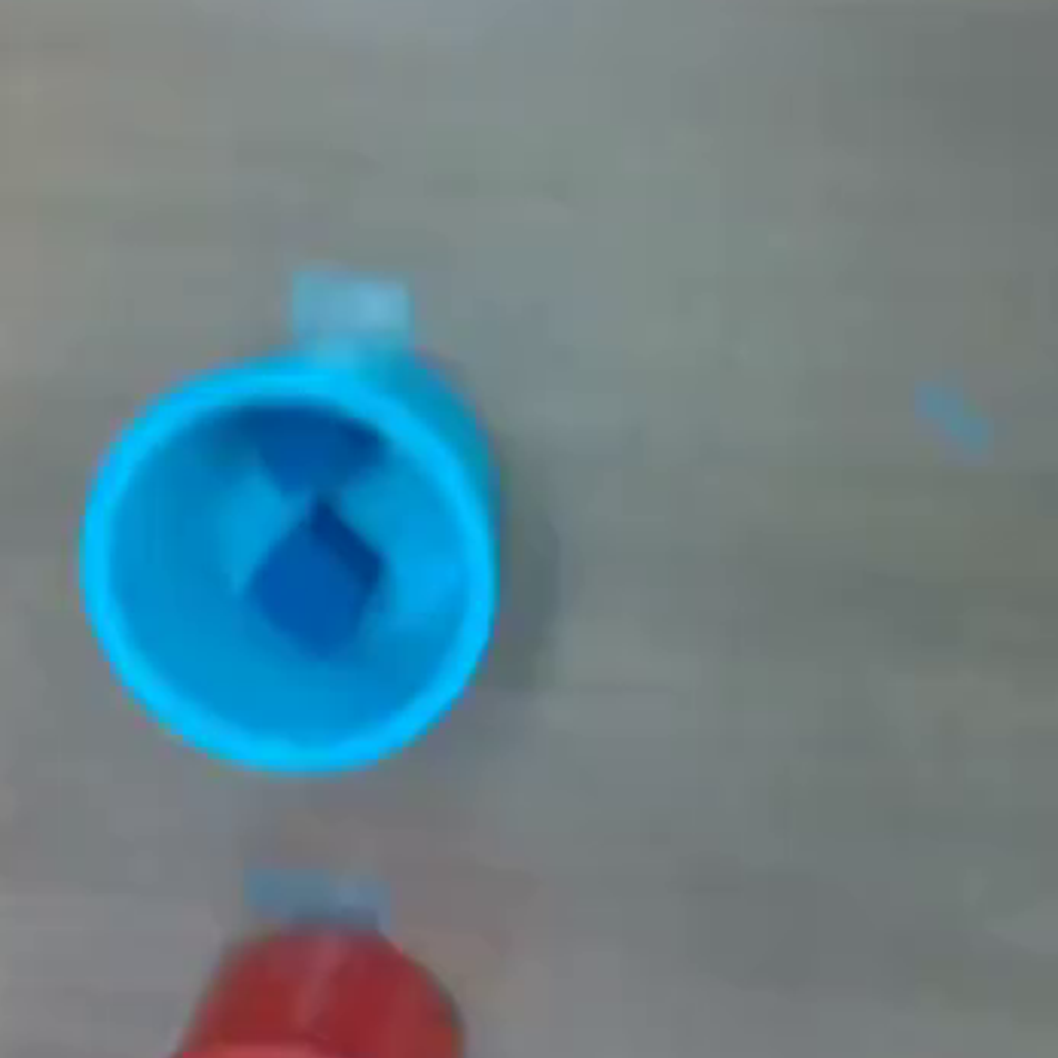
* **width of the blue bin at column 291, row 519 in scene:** 10.0 centimeters.
